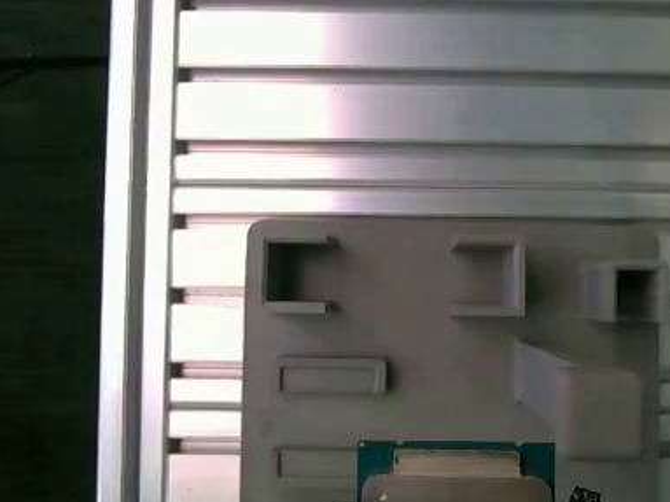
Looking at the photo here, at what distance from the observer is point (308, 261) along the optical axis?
0.369 m

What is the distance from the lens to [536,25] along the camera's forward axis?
0.367m

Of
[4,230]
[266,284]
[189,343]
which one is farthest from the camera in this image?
[4,230]

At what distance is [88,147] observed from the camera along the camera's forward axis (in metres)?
1.275

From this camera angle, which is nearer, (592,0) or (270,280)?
(270,280)

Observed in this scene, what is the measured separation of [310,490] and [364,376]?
0.066 metres

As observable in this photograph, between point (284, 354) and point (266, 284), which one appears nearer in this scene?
point (266, 284)

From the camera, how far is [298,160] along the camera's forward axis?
37.9 centimetres

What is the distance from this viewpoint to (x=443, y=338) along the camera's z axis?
0.358 metres

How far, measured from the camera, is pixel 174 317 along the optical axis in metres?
0.382

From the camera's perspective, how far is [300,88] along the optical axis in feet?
1.249

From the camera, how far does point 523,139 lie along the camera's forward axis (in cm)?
36.5

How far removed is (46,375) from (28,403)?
57mm

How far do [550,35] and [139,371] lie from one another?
11.28 inches

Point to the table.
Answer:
[469,112]

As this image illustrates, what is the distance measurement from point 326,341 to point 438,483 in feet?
0.705

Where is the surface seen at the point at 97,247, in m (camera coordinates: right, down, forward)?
(-0.411, -0.006, 1.261)

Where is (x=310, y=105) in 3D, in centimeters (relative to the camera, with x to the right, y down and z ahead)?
(-1.3, -7.8, 37.9)
